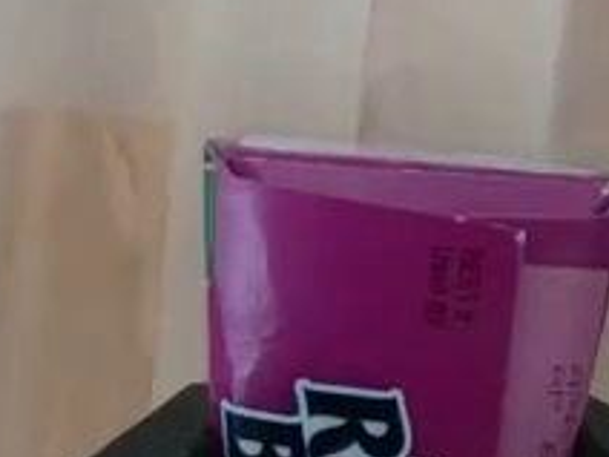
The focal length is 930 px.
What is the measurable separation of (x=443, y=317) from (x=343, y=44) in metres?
0.143

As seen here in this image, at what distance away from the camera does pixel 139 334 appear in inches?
8.86

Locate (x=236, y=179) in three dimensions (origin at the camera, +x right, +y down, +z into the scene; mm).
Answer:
(-6, -5, 87)

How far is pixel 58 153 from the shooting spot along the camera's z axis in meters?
0.221

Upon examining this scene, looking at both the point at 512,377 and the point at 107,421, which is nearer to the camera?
the point at 512,377

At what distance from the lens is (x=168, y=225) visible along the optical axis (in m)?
0.223

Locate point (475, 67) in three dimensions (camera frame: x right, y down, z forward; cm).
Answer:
(4.0, -3.8, 22.2)

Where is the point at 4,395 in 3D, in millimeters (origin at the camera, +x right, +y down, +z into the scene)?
(-73, 41, 225)

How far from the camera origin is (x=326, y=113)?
222 millimetres

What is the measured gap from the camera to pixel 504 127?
22.4 cm

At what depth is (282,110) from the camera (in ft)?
0.728

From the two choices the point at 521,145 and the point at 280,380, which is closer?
the point at 280,380

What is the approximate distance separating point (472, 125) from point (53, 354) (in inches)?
4.54

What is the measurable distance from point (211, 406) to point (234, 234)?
1.9 centimetres

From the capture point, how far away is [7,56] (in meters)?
0.219

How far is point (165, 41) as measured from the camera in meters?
0.220

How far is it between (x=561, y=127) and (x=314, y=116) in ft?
0.194

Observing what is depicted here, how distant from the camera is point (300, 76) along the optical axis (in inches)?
8.72

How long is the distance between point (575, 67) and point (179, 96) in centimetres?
9.4

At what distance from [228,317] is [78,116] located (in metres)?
0.143

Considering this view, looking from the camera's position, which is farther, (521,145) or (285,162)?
(521,145)
